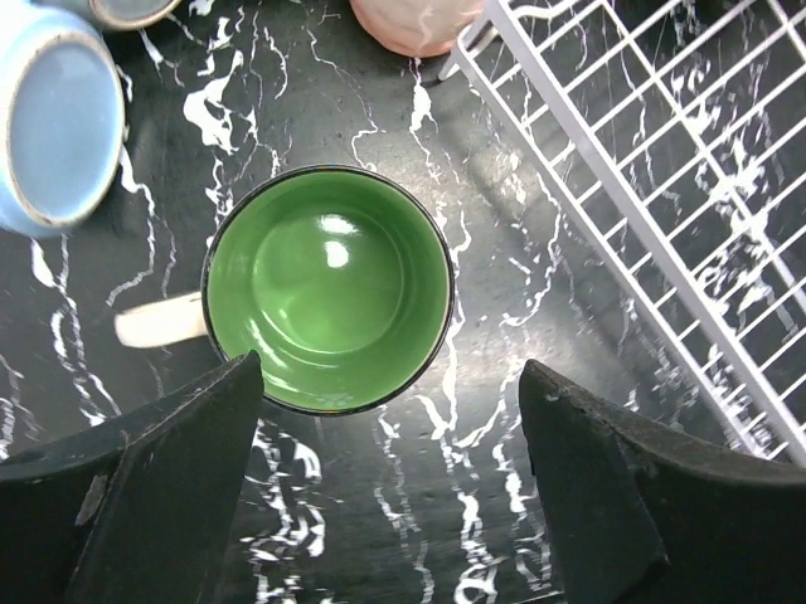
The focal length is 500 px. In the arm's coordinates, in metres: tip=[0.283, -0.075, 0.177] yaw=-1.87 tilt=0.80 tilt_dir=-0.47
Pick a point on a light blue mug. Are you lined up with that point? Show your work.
Light blue mug: at (63, 107)
Spot straight below the gripper: (358, 326)
Gap right in the picture ≈ -0.135 m
Gap up in the picture ≈ 0.103 m
Picture right, in the arm's axes = (cos(yaw), sin(yaw)) = (cos(-1.87), sin(-1.87)) = (-0.295, -0.956)
Picture up, in the arm's axes = (-sin(yaw), cos(yaw)) = (0.956, -0.295)
Move = gap right * picture right + gap up * picture up = -0.135 * (-0.295, -0.956) + 0.103 * (0.956, -0.295) = (0.138, 0.099) m
Target = tip + move = (0.283, -0.075) + (0.138, 0.099) = (0.421, 0.024) m
Distance to move = sqrt(0.138^2 + 0.099^2) = 0.170 m
Lined up (within 0.02 m)? 0.170 >= 0.02, so no
